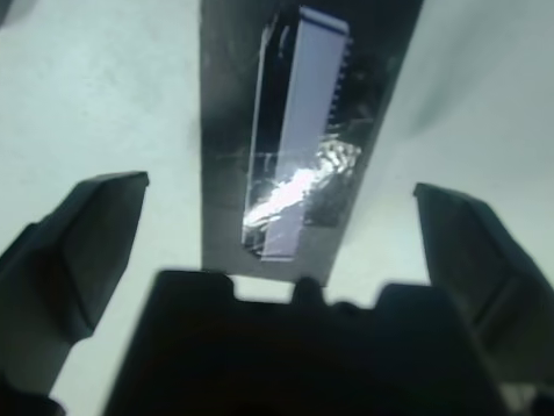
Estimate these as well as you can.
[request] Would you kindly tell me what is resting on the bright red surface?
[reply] The surface is actually pale and whitish rather than bright red, and a dark, flat-looking rectangular item is on it.
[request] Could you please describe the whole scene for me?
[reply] A dark rectangular item with a long greyish-lavender shape on its face lies on a light surface. Light glints off its shiny face, and dark, blurry gripper parts appear at the left, right and bottom of the view.
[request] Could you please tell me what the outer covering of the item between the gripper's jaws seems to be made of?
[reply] It seems to be covered in glossy plastic, judging by the bright, crinkled reflection.
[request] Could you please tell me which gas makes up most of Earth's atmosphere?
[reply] Nitrogen
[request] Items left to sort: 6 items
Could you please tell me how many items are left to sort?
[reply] 6 items
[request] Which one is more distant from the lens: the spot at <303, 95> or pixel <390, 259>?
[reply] pixel <390, 259>
